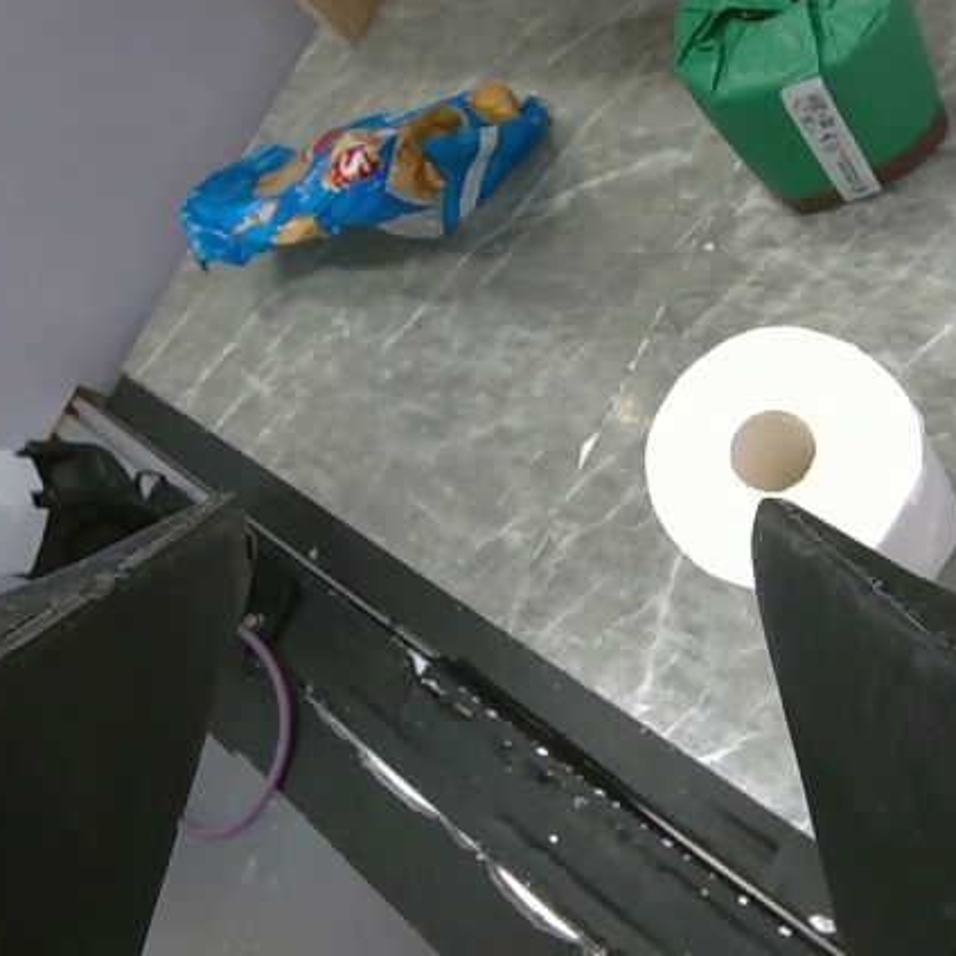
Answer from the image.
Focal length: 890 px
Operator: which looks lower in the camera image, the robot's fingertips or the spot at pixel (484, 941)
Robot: In the camera image, the spot at pixel (484, 941) appears lower than the robot's fingertips.
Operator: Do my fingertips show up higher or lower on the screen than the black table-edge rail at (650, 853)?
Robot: The fingertips are higher in the image.
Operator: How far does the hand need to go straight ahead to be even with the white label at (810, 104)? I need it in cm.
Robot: It's 29.2 cm.
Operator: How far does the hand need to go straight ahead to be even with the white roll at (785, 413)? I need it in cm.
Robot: It's 14.7 cm.
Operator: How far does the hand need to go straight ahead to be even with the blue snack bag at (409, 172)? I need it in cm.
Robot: It's 36.8 cm.
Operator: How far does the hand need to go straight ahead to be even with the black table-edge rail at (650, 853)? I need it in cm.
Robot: It's 2.7 cm.
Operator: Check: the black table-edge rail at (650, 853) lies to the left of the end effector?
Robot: no
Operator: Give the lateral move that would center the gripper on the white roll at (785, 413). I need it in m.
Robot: I'd say 0.107 m right.
